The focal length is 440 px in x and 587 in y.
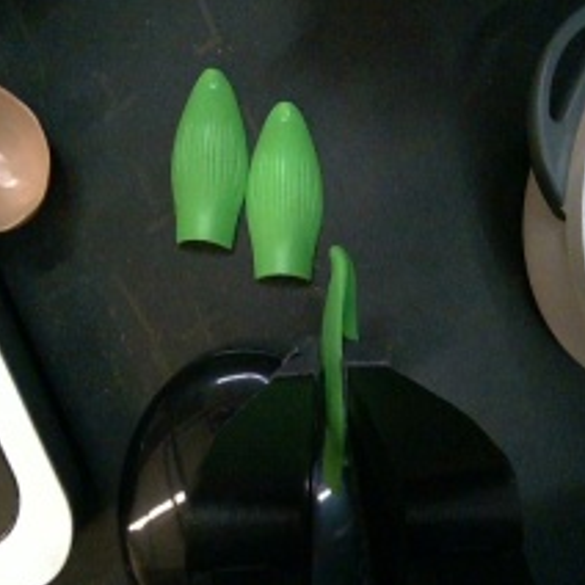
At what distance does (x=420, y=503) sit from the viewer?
0.229ft

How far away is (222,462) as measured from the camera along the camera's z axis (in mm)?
79

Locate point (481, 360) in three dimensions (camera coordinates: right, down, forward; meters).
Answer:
(0.089, 0.024, 0.201)

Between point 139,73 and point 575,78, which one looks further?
point 139,73

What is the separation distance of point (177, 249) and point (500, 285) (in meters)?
0.153

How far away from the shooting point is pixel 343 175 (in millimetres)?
204

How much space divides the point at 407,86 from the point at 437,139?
0.92 inches

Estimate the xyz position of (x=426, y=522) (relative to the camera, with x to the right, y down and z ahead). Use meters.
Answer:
(0.022, 0.028, 0.070)

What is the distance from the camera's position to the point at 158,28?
0.207m

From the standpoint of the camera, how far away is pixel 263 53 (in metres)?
0.205

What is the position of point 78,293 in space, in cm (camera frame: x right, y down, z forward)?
(-10.1, 0.1, 20.7)

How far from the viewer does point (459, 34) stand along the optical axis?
202mm

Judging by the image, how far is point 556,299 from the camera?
6.50 inches

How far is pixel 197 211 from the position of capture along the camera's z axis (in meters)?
0.192

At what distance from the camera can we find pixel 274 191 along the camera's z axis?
19.1 centimetres

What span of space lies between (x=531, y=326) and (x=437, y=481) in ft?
0.514

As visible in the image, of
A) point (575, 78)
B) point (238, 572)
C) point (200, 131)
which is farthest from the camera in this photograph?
point (200, 131)

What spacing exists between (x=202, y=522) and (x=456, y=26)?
20.1cm

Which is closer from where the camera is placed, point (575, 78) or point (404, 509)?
point (404, 509)

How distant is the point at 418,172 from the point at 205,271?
10.6cm

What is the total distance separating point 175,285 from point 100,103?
74 millimetres

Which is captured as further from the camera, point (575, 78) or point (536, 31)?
point (536, 31)

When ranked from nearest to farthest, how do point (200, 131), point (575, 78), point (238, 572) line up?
1. point (238, 572)
2. point (575, 78)
3. point (200, 131)
